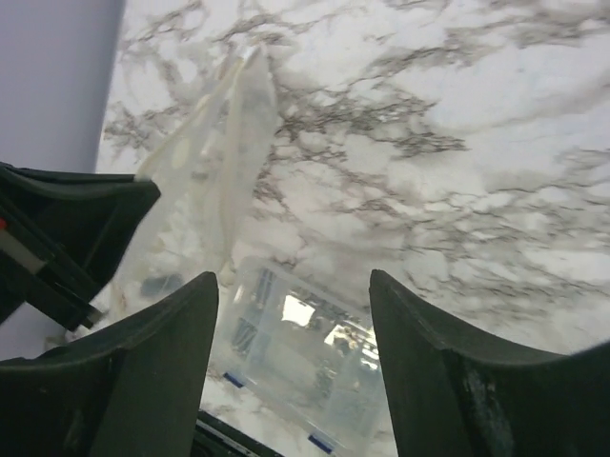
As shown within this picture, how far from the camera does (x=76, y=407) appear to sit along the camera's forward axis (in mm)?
59

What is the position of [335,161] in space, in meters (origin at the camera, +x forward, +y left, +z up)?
(0.416, -0.031, 0.077)

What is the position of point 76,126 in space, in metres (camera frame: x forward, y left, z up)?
(0.614, 0.383, 0.173)

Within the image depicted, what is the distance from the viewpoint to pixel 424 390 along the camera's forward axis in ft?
0.259

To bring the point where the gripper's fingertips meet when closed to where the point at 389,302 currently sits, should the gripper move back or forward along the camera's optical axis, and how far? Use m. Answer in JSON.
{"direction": "back", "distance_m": 0.038}

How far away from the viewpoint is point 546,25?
1.077 ft

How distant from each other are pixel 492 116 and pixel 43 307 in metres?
0.371

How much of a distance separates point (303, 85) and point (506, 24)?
0.213 meters

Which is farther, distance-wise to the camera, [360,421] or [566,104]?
[360,421]

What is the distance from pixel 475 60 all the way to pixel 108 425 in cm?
39.9

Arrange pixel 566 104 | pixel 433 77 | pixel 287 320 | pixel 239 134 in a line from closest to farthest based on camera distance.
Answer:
pixel 566 104 → pixel 433 77 → pixel 287 320 → pixel 239 134

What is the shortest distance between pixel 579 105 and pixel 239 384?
425mm

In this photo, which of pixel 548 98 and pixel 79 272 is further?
pixel 548 98

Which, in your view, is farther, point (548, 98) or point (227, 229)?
point (227, 229)

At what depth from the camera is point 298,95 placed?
0.439 meters

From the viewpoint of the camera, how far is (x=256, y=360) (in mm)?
443

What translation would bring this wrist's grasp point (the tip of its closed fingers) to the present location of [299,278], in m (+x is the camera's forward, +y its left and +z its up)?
(0.281, 0.003, -0.035)

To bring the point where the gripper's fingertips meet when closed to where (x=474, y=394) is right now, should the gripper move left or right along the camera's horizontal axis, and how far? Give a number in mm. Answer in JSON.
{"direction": "right", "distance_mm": 31}

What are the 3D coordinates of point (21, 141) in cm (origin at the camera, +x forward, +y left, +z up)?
(55.3, 42.8, 13.4)

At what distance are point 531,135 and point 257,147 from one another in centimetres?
29.3

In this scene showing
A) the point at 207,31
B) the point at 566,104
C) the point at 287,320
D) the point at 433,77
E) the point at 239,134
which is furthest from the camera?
the point at 207,31

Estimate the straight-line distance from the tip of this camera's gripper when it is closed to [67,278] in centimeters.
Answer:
12.9

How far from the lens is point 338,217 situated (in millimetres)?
411

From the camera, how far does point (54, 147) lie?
1.943ft

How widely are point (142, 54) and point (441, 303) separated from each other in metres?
0.551

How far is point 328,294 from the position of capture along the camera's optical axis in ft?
1.355

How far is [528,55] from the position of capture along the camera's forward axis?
334 mm
